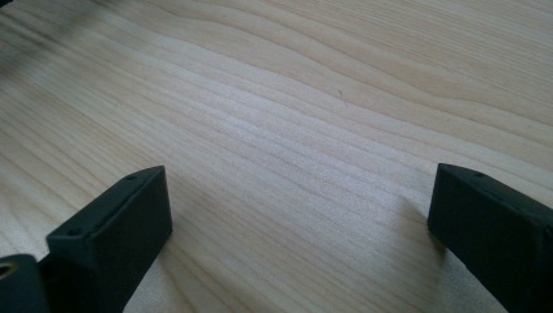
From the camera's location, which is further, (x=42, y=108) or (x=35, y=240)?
(x=42, y=108)

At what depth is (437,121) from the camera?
13.0cm

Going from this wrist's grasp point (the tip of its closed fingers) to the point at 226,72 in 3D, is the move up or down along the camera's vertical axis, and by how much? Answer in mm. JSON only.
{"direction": "up", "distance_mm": 50}

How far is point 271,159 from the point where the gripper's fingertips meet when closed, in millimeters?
16

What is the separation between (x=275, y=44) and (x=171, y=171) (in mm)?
87

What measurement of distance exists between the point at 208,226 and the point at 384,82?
0.350ft

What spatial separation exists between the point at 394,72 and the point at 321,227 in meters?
0.088

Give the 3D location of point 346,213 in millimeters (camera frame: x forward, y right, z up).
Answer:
(113, 28, -23)

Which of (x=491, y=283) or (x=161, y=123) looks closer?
(x=491, y=283)

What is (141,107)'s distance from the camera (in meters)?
0.137

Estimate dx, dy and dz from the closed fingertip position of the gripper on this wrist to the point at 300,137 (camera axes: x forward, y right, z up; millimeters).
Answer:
(16, 2, 15)

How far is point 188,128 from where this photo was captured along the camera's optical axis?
0.131 meters

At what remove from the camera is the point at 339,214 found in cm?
11.3

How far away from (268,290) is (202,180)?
0.165 ft

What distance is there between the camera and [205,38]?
158 millimetres

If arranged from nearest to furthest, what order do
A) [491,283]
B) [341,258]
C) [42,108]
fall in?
1. [491,283]
2. [341,258]
3. [42,108]

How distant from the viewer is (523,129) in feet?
0.418

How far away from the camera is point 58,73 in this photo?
5.80 inches

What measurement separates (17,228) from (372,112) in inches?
6.10

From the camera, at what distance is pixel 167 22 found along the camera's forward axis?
165 mm

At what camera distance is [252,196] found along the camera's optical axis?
116mm

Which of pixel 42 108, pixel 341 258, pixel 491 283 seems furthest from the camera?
pixel 42 108

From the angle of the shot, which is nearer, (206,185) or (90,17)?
(206,185)

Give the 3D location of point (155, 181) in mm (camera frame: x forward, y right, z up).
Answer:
(84, -36, -8)

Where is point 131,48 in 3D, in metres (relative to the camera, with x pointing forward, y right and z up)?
(0.155, -0.080, 0.059)

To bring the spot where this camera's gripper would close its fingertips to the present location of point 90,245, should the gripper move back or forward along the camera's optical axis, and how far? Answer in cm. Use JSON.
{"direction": "back", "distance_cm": 5.6}

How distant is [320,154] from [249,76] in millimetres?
55
